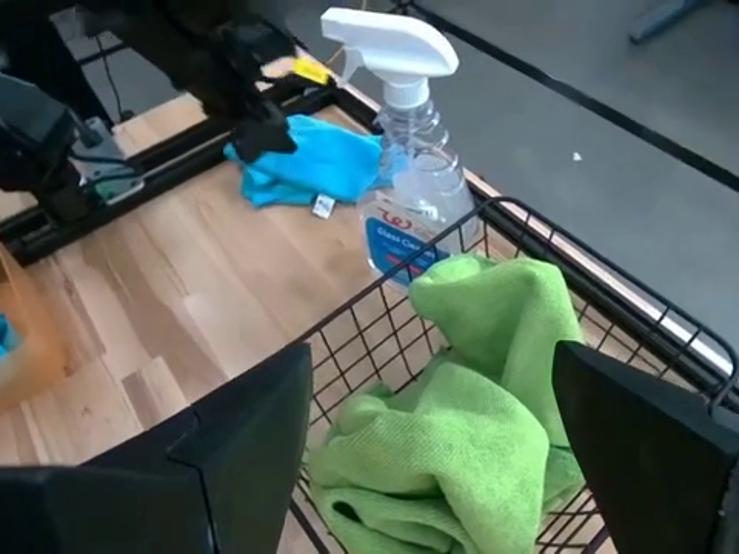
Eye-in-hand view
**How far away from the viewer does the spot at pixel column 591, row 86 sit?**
Estimated at 2.070 m.

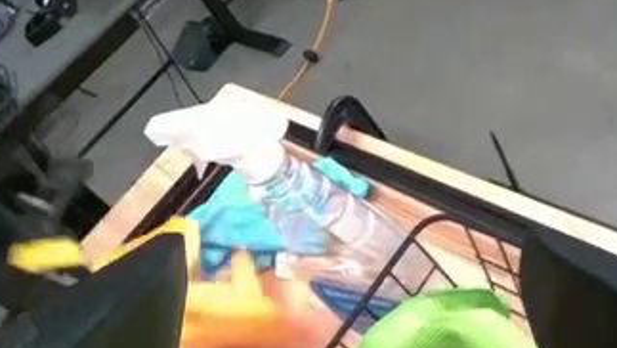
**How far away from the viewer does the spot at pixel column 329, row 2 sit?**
Estimated at 2.693 m.

